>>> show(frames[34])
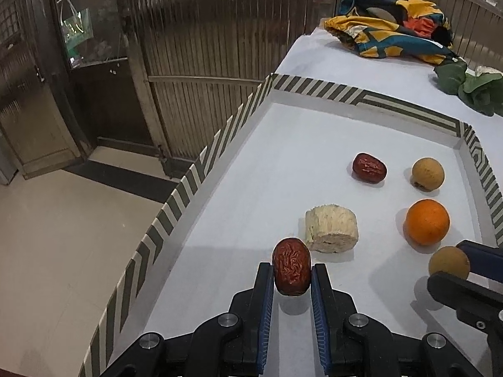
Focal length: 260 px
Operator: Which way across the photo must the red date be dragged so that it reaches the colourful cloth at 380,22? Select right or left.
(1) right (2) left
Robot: 1
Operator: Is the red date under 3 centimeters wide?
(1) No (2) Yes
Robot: 2
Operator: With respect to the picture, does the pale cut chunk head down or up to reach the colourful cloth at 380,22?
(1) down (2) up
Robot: 2
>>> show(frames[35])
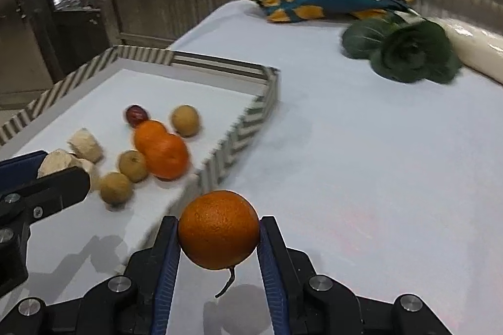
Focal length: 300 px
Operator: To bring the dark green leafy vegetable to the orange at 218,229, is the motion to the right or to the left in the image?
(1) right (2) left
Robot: 2
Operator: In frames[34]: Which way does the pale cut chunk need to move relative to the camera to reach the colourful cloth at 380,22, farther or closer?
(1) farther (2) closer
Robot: 1
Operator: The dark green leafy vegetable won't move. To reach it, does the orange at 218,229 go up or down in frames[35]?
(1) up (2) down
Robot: 1
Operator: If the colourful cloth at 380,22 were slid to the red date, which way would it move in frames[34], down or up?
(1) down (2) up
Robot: 1
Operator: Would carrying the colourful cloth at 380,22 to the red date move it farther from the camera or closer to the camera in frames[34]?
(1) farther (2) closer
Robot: 2
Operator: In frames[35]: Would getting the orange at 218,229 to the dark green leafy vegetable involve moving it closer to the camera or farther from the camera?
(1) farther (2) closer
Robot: 1
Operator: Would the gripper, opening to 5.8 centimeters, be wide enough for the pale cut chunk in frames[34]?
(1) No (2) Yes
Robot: 2
